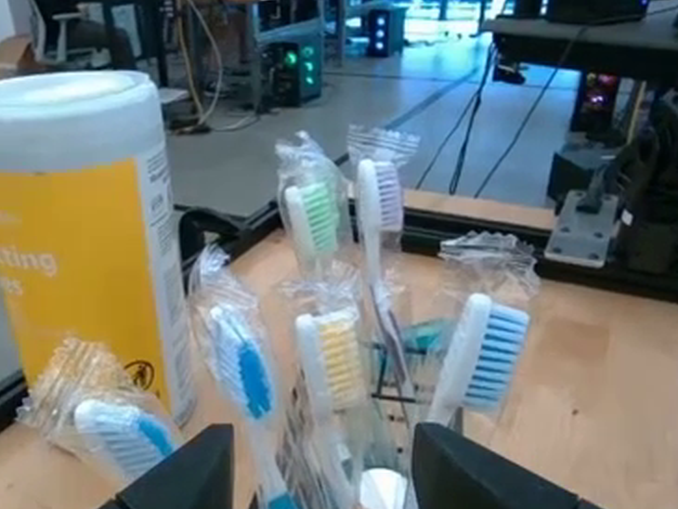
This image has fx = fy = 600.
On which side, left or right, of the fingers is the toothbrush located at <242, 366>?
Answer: Left.
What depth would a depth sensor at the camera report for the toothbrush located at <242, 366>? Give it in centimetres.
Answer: 14.3 centimeters.
